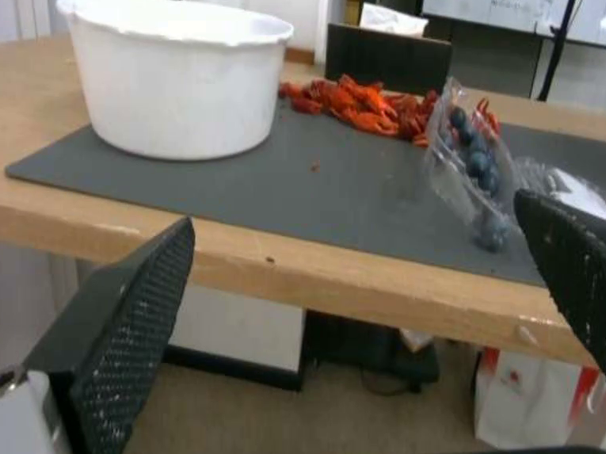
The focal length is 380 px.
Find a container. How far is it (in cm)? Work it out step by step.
Position in the image: (178, 74)
Opposite edges: (78, 69), (276, 91)
Apparent size = sqrt((276 - 78)^2 + (91 - 69)^2) = 199 px
True size: about 18.5 cm
Depth = focal length * true size / apparent size = 380 * 18.5 / 199 = 35.3 cm
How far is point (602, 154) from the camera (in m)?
0.560
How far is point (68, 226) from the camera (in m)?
0.272
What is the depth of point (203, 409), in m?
1.115
